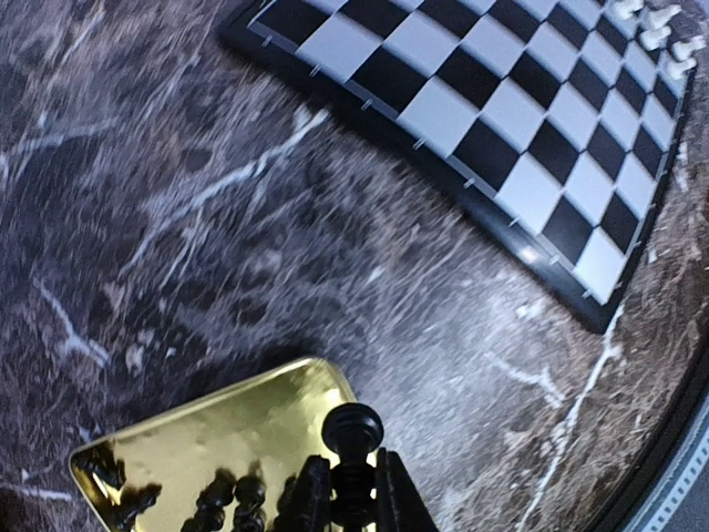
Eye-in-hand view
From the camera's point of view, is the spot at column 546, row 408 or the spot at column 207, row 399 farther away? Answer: the spot at column 546, row 408
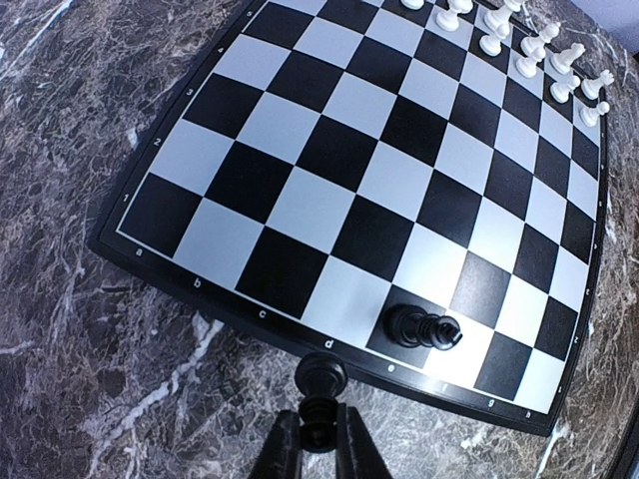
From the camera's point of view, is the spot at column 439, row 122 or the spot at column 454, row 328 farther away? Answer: the spot at column 439, row 122
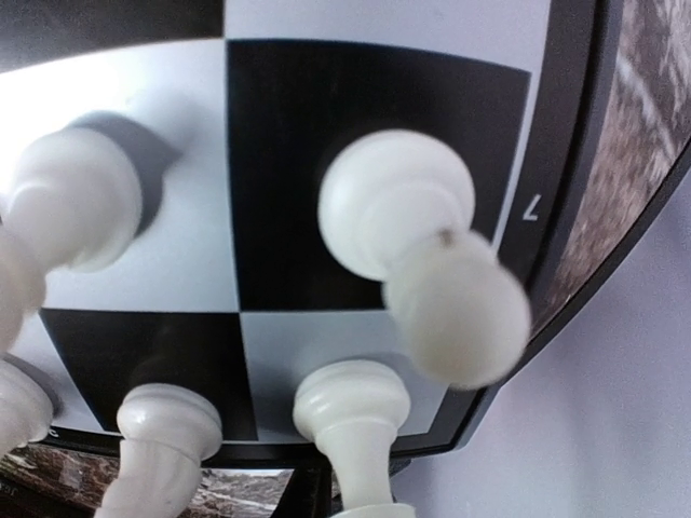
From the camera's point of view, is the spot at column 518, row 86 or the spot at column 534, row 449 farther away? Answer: the spot at column 534, row 449
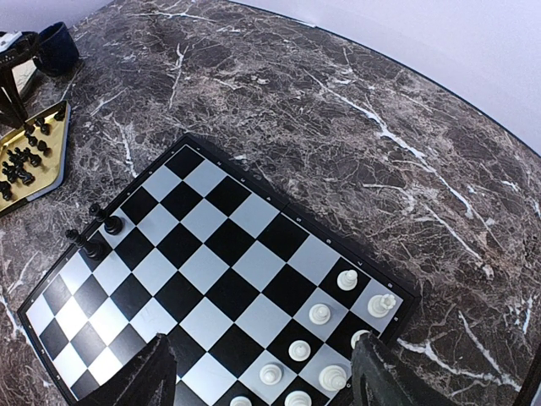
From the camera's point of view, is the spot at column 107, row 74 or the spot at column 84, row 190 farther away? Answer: the spot at column 107, row 74
